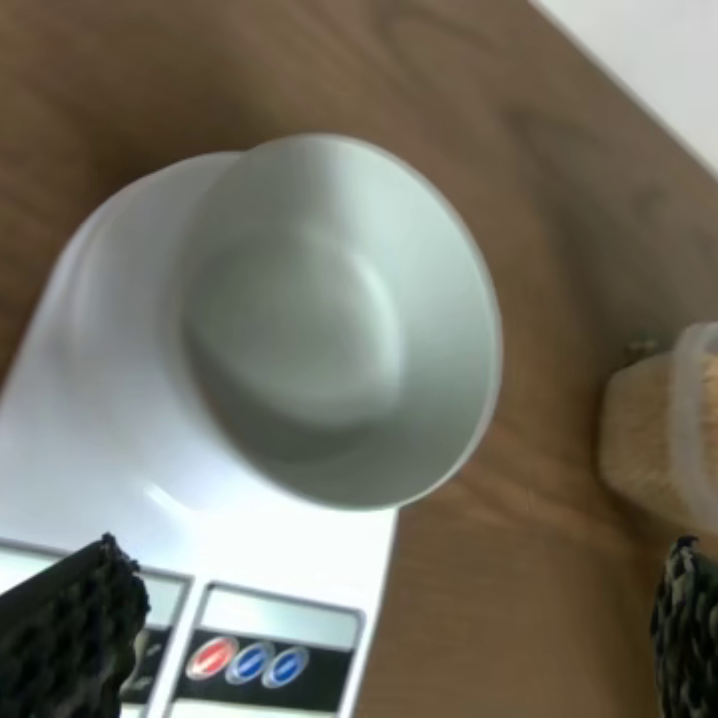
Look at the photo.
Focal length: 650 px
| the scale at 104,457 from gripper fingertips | 5.8 inches |
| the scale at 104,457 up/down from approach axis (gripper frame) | down 1.9 inches |
